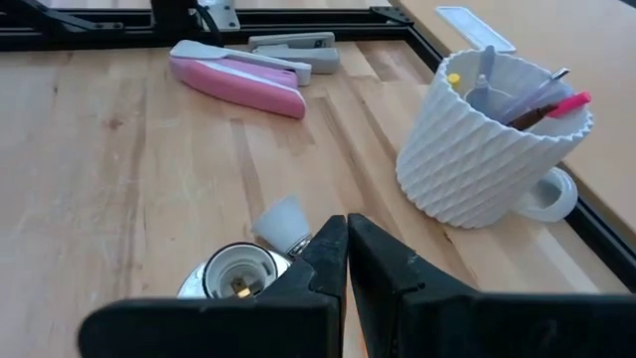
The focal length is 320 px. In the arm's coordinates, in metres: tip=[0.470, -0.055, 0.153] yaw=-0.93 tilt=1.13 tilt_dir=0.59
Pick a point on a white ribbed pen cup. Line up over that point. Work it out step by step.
White ribbed pen cup: at (473, 163)
Where the gripper would land: below the image
Error right in the image ≈ 0.114 m
Error up in the image ≈ 0.113 m
Image right, in the arm's axes = (cos(yaw), sin(yaw)) = (cos(-0.93), sin(-0.93)) = (0.598, -0.802)
Image up, in the arm's axes = (-sin(yaw), cos(yaw)) = (0.802, 0.598)
Move = error right · image right + error up · image up = 0.114 · (0.598, -0.802) + 0.113 · (0.802, 0.598) = (0.159, -0.024) m
Goal = tip + move = (0.470, -0.055) + (0.159, -0.024) = (0.629, -0.079) m
Length of the move = √(0.159² + (-0.024)²) = 0.161 m
Already lined up (within 0.02 m)? 0.161 ≥ 0.02, so no
